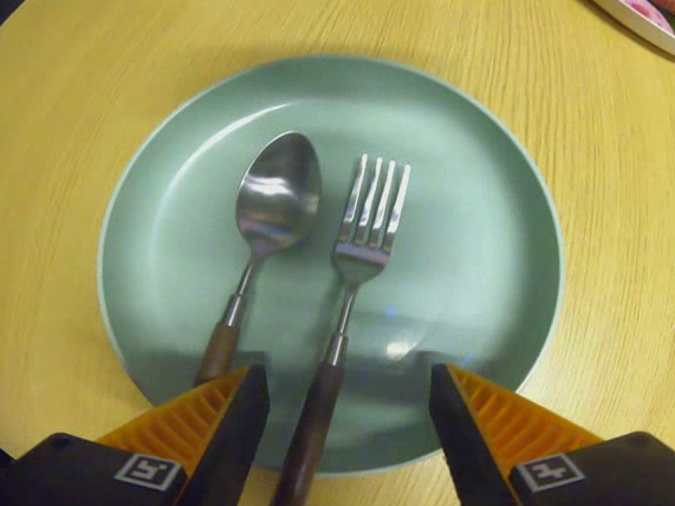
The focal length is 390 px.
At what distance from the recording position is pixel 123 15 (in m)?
0.224

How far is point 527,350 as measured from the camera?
0.473 ft

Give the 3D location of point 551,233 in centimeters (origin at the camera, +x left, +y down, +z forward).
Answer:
(-9.3, -0.8, 15.0)

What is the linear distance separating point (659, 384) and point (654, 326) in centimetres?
4.3

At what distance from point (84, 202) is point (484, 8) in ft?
0.990

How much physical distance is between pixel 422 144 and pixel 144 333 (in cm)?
16.8

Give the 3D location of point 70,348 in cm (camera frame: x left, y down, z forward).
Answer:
(15.6, 6.7, 18.1)

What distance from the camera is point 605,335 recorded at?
162mm

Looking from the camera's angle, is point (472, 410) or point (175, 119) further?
point (175, 119)

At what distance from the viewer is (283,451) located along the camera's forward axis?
0.145 meters

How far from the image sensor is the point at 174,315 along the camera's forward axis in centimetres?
17.1

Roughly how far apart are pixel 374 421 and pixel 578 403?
4.22 inches

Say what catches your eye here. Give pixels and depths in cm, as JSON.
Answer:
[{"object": "pale green plate", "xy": [467, 257], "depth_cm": 16.7}, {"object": "worktop", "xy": [633, 174], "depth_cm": 17.6}, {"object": "fork", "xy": [339, 339], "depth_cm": 15.7}, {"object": "spoon", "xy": [257, 251], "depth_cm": 17.0}]

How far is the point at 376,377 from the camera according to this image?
0.527 feet

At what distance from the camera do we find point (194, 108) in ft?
0.543

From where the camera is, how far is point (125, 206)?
0.163m

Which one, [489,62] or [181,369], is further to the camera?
[489,62]

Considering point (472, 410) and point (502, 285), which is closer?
point (472, 410)
